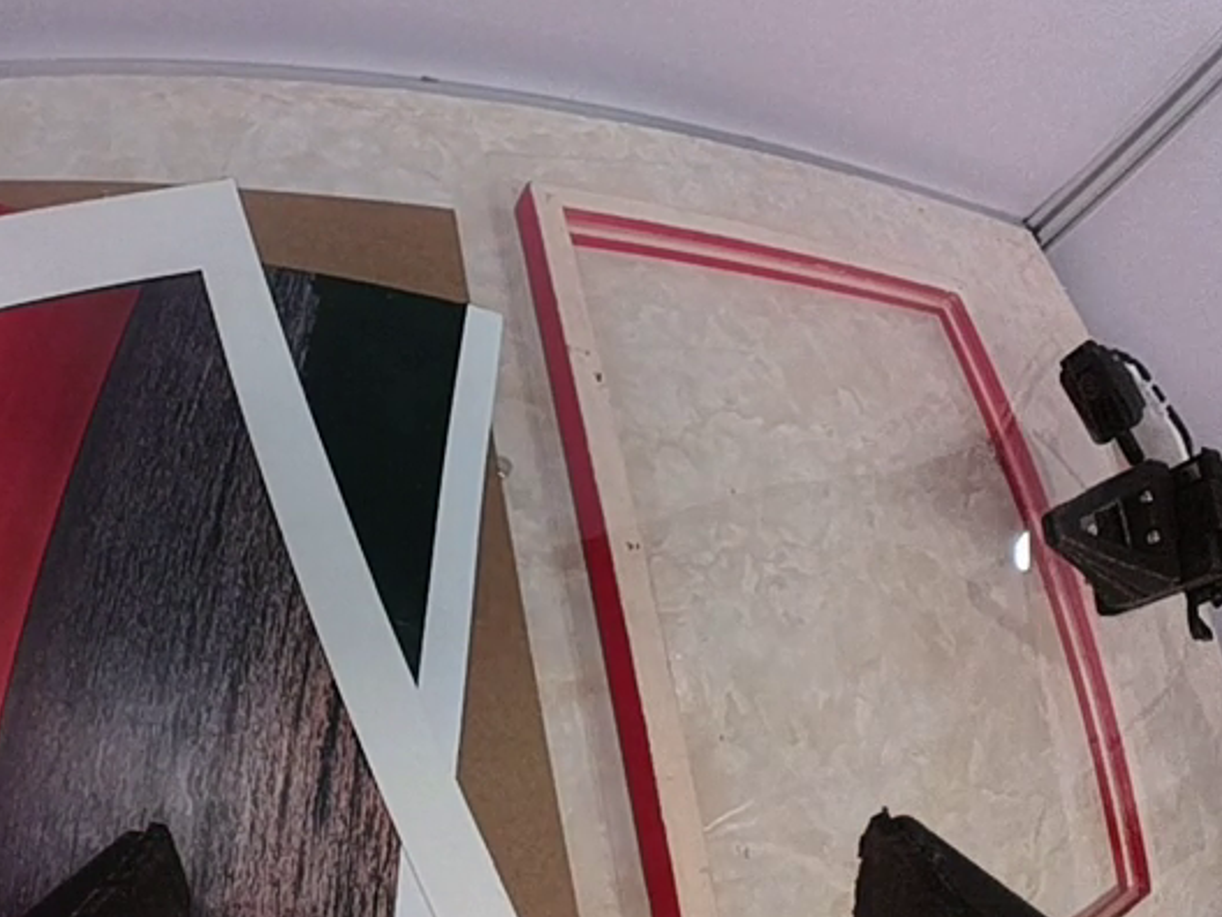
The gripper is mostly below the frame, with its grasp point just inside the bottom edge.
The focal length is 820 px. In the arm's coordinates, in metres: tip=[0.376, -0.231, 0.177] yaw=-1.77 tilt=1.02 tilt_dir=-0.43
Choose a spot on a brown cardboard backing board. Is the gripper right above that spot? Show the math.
Brown cardboard backing board: at (369, 241)
Where the gripper would land: (330, 890)
Error right in the image ~ -0.005 m (measured in the arm's xy plane; from this camera angle, the point appears right of the landing spot)
Error up in the image ~ 0.263 m
Image right, in the arm's axes = (cos(yaw), sin(yaw)) = (cos(-1.77), sin(-1.77)) = (-0.198, -0.980)
Image up, in the arm's axes = (-sin(yaw), cos(yaw)) = (0.980, -0.198)
Move = error right * image right + error up * image up = -0.005 * (-0.198, -0.980) + 0.263 * (0.980, -0.198) = (0.259, -0.047) m
Target = tip + move = (0.376, -0.231) + (0.259, -0.047) = (0.635, -0.278) m
Length of the move = sqrt(0.259**2 + (-0.047)**2) = 0.263 m
Lined up (within 0.02 m)? 0.263 >= 0.02, so no
